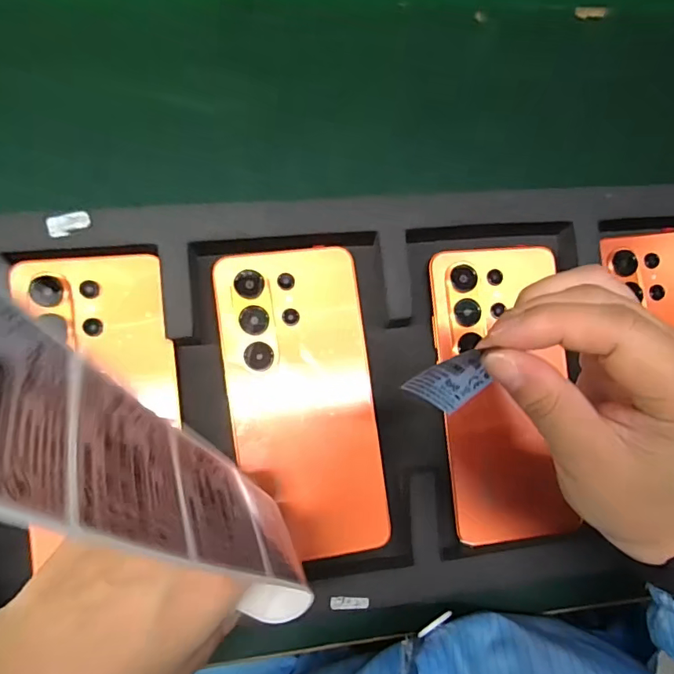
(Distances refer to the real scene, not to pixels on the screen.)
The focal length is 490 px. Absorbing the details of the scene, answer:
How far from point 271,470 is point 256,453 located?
12 mm

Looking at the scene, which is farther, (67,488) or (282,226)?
(282,226)

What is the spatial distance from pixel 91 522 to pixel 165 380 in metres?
0.191

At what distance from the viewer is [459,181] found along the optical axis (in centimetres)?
32.2

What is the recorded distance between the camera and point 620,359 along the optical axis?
14.2 centimetres

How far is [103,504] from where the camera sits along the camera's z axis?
9.6 centimetres

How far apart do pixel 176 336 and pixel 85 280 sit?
5.8 cm

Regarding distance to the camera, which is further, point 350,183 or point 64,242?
point 350,183

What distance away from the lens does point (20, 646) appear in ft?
0.521

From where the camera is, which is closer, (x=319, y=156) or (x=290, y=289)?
(x=290, y=289)

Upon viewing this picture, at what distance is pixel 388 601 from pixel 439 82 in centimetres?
31.9

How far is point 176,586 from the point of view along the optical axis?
0.566ft

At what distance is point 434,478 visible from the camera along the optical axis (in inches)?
10.24

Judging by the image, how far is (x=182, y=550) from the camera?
0.113 meters

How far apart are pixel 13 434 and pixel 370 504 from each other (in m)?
0.210

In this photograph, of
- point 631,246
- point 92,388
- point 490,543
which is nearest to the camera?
point 92,388

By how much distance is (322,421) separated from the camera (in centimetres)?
27.4

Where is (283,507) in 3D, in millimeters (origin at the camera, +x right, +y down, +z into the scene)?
(-28, 95, 266)

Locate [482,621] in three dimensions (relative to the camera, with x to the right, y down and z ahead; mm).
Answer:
(75, 147, 230)

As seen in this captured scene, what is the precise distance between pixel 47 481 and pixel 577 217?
291 mm

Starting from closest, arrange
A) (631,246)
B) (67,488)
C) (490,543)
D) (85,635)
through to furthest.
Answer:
1. (67,488)
2. (85,635)
3. (490,543)
4. (631,246)

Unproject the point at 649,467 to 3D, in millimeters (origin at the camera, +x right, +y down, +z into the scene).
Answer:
(107, 45, 153)

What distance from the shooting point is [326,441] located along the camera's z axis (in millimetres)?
273
